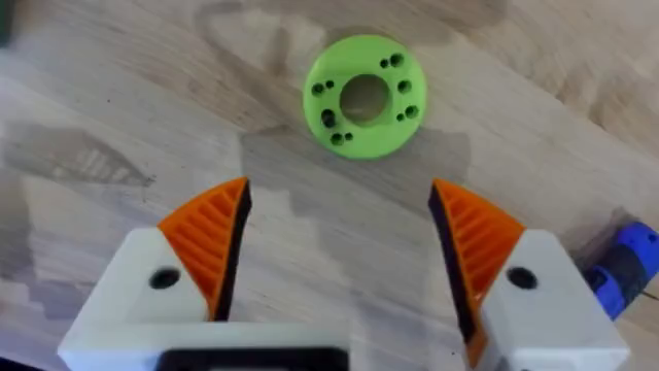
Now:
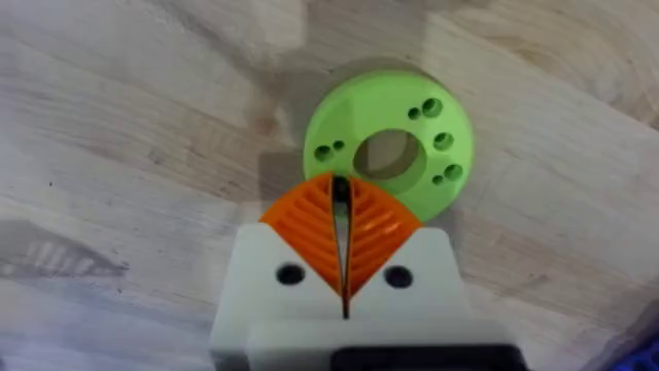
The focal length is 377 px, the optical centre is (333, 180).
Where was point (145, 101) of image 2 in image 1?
[192, 41]
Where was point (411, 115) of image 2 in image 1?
[382, 65]
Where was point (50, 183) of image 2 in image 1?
[108, 101]
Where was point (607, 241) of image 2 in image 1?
[531, 191]
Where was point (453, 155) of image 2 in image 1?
[411, 98]
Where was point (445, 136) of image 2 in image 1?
[406, 84]
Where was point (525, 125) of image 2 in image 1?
[466, 87]
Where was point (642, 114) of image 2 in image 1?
[550, 88]
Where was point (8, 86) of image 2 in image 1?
[94, 20]
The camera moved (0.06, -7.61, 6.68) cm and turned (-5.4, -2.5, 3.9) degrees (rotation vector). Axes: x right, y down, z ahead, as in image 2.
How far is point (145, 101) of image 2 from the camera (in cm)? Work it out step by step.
Same point in image 1: (192, 41)
Lens distortion: small
With the camera's turn undone = (192, 41) rotated by (5.4, 2.5, -3.9) degrees = (195, 12)
Parallax in y = 12 - 101 = -89 px
Pixels from centre = 12 - 180 = -168 px
Depth = (focal length · move down - pixels from centre · move ahead) / parallax = (377 · (-7.61) - (-168) · 6.68) / (-89) = (-2868.97 - (-1122.24)) / (-89) = -1746.73 / (-89) = 19.6 cm
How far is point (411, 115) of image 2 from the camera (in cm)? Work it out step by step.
Same point in image 1: (382, 65)
Lens distortion: small
With the camera's turn undone = (382, 65) rotated by (5.4, 2.5, -3.9) degrees = (391, 20)
Parallax in y = 20 - 115 = -95 px
Pixels from centre = 20 - 180 = -160 px
Depth = (focal length · move down - pixels from centre · move ahead) / parallax = (377 · (-7.61) - (-160) · 6.68) / (-95) = (-2868.97 - (-1068.8)) / (-95) = -1800.17 / (-95) = 18.9 cm
